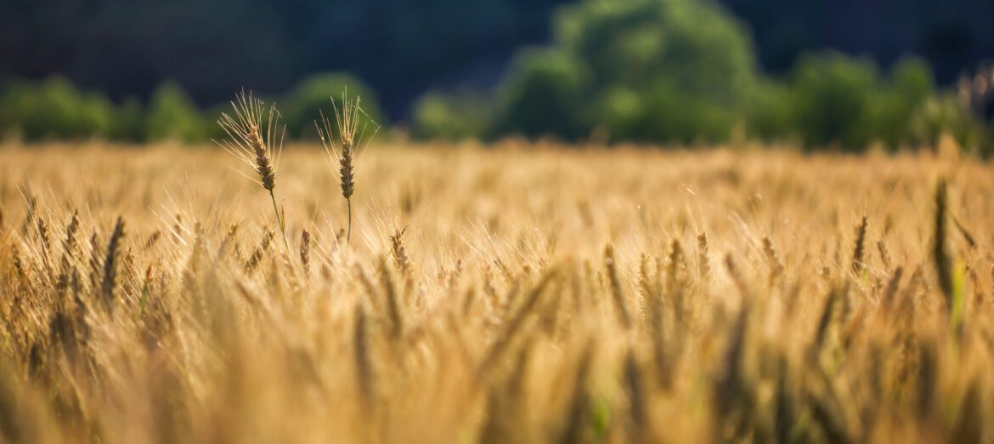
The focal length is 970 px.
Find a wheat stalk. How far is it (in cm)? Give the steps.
Position in the image: (256, 142)
Edges: (240, 93), (288, 250)
Size in the image = sqrt((288 - 240)^2 + (250 - 93)^2) = 164 px
True size: about 19.0 cm
Distance = focal length * true size / size in the image = 970 * 19.0 / 164 = 112.4 cm
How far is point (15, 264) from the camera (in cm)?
113.1
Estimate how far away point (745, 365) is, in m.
0.704
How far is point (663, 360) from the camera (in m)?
0.739
